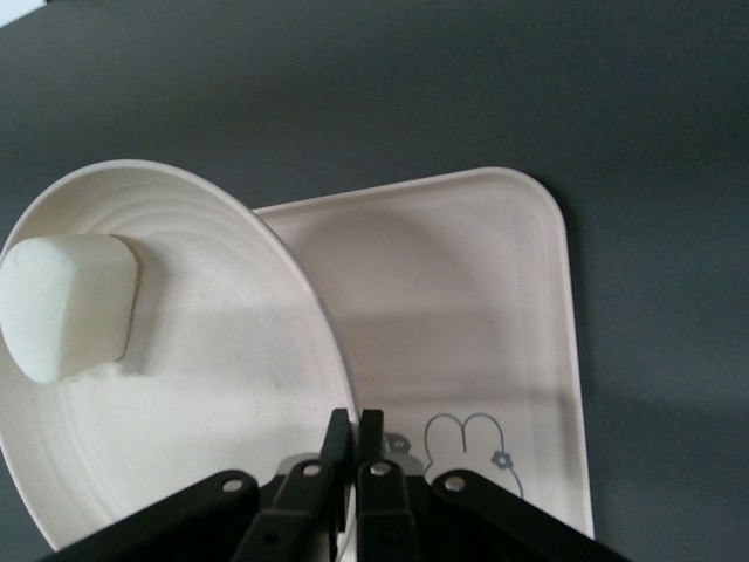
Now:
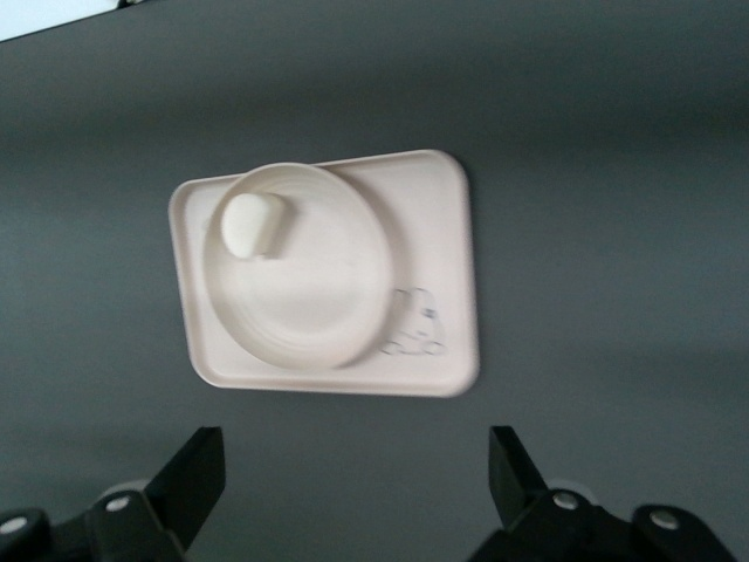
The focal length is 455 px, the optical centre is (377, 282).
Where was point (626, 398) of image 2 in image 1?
out of view
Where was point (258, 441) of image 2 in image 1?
out of view
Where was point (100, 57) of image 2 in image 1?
[17, 74]
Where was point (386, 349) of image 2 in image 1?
hidden
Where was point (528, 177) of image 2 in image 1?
[688, 210]
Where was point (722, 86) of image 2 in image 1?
out of view
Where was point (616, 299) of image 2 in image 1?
out of view
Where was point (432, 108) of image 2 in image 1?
[495, 99]
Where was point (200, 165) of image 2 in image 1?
hidden
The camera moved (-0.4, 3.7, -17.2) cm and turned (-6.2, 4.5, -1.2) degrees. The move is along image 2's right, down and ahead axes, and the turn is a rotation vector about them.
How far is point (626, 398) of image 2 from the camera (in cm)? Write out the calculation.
Match in image 1: out of view, so can't triangulate
Depth: about 37.9 cm
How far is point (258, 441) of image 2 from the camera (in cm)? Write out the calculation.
Match in image 1: out of view, so can't triangulate
Depth: about 49.3 cm
